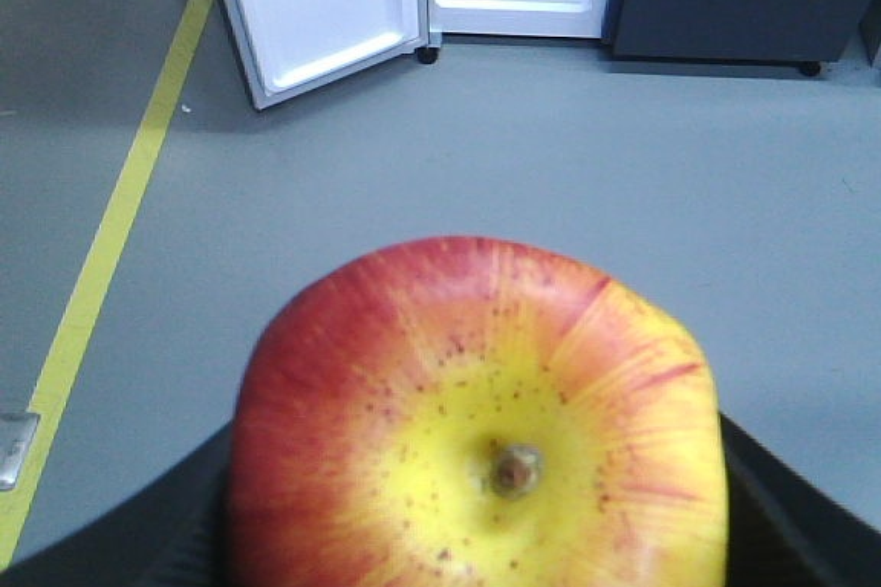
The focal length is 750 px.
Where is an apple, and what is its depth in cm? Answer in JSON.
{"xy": [477, 474], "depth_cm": 9.6}
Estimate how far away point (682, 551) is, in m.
0.091
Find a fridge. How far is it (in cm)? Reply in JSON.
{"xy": [325, 2], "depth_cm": 135.2}
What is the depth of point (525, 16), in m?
1.589
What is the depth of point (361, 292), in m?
0.103
